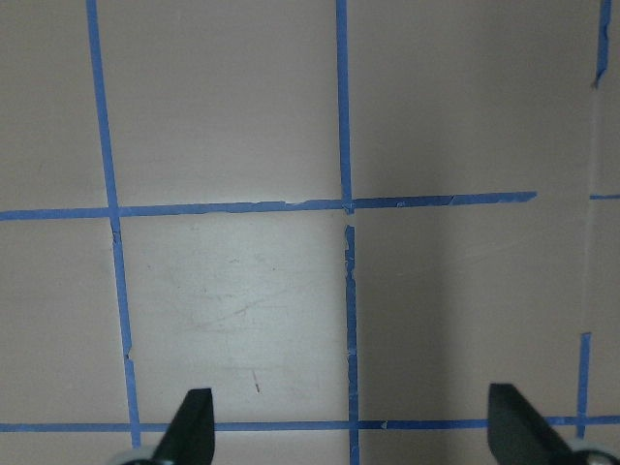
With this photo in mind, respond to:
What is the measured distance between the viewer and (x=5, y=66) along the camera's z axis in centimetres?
44.2

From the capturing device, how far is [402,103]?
434 millimetres

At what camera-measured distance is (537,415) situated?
0.123m

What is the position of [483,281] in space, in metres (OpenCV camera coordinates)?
(0.174, 0.048, 0.457)

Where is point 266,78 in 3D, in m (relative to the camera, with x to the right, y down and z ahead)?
(-0.044, -0.150, 0.434)

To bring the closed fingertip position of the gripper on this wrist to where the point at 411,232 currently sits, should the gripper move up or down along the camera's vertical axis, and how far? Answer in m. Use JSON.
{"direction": "up", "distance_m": 0.060}

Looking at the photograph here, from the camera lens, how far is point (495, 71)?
0.426 metres

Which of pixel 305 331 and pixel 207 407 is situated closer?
pixel 207 407

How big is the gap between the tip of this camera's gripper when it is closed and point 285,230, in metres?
0.305

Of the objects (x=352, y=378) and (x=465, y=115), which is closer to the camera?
(x=465, y=115)

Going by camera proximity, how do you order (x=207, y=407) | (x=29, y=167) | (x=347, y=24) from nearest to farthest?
(x=207, y=407) → (x=347, y=24) → (x=29, y=167)

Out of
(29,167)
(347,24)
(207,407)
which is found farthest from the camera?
(29,167)

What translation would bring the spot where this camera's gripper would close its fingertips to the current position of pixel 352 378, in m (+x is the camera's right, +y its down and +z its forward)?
(0.029, 0.096, 0.317)

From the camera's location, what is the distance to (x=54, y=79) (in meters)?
0.442

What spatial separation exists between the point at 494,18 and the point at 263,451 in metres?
0.500

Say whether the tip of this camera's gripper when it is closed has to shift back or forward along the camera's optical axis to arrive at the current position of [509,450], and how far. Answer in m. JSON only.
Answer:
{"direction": "back", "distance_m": 0.031}

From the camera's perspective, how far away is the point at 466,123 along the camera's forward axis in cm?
43.4

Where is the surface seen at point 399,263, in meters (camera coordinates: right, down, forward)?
(0.088, 0.029, 0.457)

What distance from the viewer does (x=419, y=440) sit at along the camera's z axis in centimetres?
48.6

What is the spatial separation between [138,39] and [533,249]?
17.32 inches

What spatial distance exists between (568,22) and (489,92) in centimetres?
9.3

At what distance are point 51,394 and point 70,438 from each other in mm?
55

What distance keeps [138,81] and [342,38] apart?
0.666 feet

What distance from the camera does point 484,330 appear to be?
1.524 feet

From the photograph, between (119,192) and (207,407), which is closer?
(207,407)

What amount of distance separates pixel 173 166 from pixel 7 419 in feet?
1.139

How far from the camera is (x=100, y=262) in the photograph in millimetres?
468
